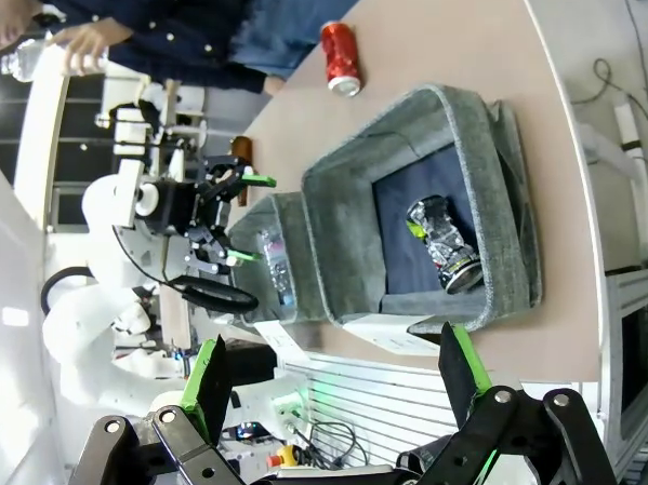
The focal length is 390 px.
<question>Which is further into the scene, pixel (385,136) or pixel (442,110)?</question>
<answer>Pixel (385,136)</answer>
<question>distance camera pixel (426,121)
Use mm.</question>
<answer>About 396 millimeters</answer>
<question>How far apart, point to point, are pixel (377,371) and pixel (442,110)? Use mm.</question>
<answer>About 592 millimeters</answer>
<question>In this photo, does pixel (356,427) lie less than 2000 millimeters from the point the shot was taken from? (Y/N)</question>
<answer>Y</answer>
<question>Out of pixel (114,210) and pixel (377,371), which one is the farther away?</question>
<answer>Pixel (377,371)</answer>
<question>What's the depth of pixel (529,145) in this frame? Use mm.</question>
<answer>About 352 millimeters</answer>
